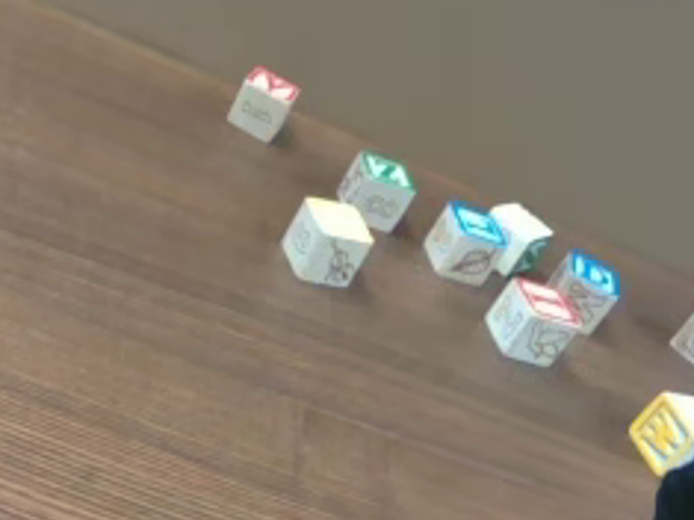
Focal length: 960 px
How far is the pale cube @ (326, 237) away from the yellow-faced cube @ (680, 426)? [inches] ~7 inches
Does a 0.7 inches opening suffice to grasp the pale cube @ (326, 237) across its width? no
